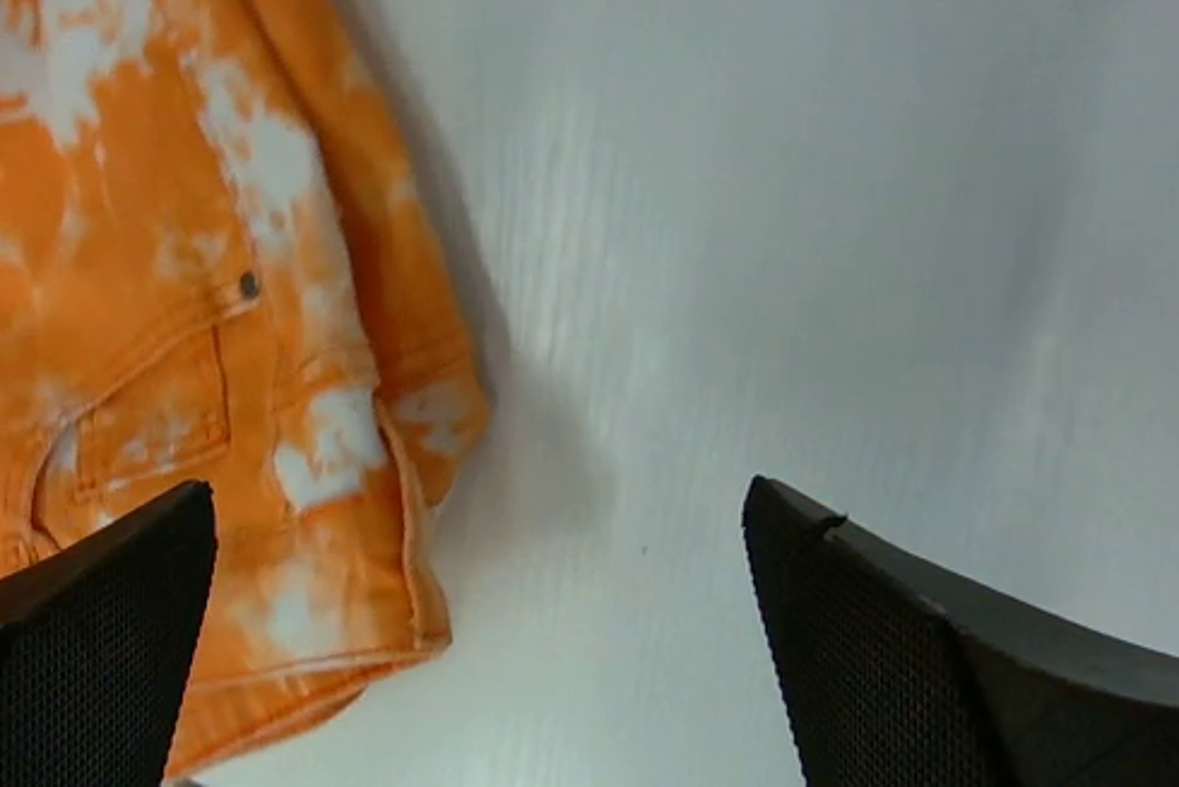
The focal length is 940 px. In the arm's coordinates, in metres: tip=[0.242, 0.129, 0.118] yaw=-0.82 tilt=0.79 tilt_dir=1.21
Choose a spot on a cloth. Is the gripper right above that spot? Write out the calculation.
Cloth: at (70, 205)
Spot straight below the gripper: (648, 387)
Offset right in the image ≈ -0.171 m
Offset up in the image ≈ 0.048 m
Image right, in the arm's axes = (cos(yaw), sin(yaw)) = (cos(-0.82), sin(-0.82)) = (0.682, -0.731)
Image up, in the arm's axes = (-sin(yaw), cos(yaw)) = (0.731, 0.682)
Move = offset right * image right + offset up * image up = -0.171 * (0.682, -0.731) + 0.048 * (0.731, 0.682) = (-0.082, 0.158) m
Goal = tip + move = (0.242, 0.129) + (-0.082, 0.158) = (0.160, 0.287) m
Distance to move = sqrt((-0.082)^2 + 0.158^2) = 0.178 m
Lined up (within 0.02 m)? 0.178 >= 0.02, so no
